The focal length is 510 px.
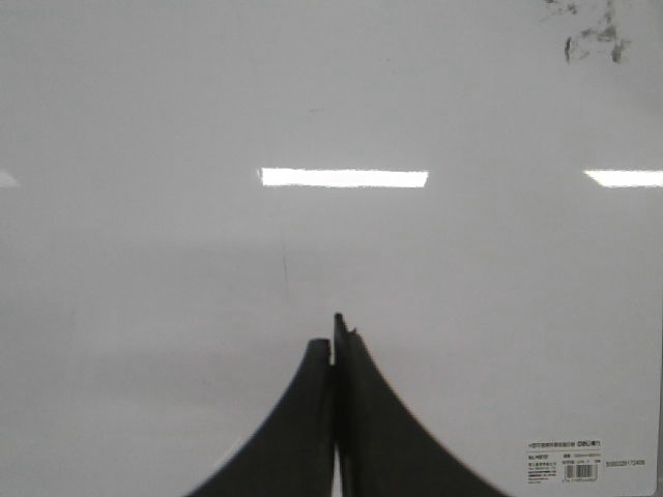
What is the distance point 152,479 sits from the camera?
32.5cm

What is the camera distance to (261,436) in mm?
76

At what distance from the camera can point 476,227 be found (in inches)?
13.30

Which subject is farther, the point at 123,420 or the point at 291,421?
the point at 123,420

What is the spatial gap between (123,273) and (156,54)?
153 millimetres

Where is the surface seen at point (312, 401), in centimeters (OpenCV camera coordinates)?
(-0.3, 2.7, 8.5)

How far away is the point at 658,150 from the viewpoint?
1.025 ft

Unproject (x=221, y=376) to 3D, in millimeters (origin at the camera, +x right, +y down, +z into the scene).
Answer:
(-70, 91, 335)

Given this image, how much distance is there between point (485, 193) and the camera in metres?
0.339

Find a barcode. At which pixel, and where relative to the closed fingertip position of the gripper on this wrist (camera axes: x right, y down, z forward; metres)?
(584, 469), offset (0.144, 0.102, 0.178)

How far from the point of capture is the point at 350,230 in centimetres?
35.2

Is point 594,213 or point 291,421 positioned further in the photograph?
point 594,213

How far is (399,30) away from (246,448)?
34.1 centimetres

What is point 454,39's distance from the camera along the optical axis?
1.166 ft

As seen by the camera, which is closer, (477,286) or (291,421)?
(291,421)

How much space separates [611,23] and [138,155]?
321 mm

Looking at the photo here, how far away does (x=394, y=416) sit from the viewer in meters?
0.080

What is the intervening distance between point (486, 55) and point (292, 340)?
234 millimetres
